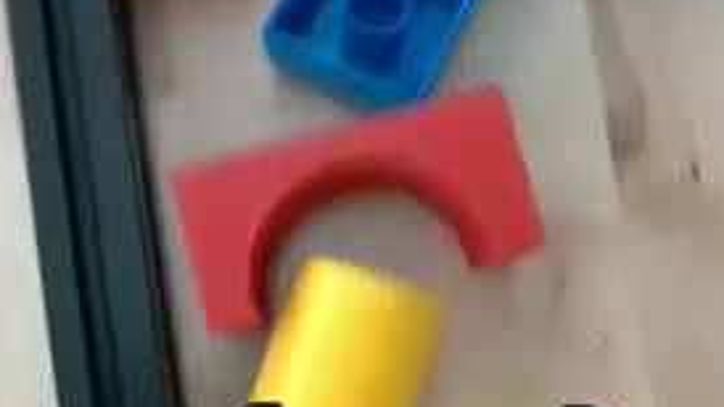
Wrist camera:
- how far away is the surface at <556, 276> from the camera in this shot
- 179 millimetres
- Which is closer to the camera if you compare the surface at <698, 344> and the red arch block located at <365, 141>?
- the red arch block located at <365, 141>
- Roughly how much farther back than the surface at <260, 199> is the surface at <532, 149>?
- 33 millimetres
